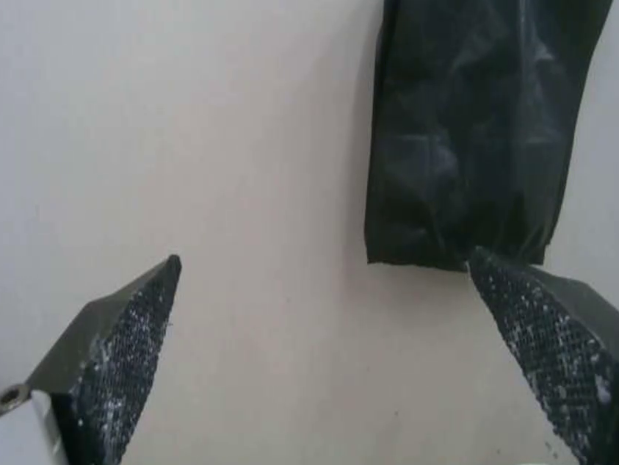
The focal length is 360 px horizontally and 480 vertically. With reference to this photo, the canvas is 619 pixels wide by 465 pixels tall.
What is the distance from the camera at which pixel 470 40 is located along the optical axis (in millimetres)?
402

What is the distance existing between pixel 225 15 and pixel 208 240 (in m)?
0.220

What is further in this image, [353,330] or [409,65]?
[353,330]

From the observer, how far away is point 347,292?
1.805 feet

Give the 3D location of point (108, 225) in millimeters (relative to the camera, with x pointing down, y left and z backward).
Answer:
(-7, 273, -473)

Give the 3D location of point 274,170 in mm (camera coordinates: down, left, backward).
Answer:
(-61, 47, -471)

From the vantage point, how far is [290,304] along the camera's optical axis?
542mm

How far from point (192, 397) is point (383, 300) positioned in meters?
0.329

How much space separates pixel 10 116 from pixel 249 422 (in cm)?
47.6

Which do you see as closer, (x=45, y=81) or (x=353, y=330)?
(x=45, y=81)

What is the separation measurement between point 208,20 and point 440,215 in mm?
329

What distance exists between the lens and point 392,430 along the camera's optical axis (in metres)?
0.626

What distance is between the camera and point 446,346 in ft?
1.939

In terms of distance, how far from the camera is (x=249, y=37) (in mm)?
418

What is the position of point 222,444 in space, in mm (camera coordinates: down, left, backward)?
(279, 152, -620)

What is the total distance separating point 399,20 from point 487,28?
0.313 ft

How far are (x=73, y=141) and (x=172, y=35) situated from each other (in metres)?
0.165

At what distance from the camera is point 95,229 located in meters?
0.473

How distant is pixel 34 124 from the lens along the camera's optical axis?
42.7 cm

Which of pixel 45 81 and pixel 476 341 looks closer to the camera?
pixel 45 81

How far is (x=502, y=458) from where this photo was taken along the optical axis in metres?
0.666
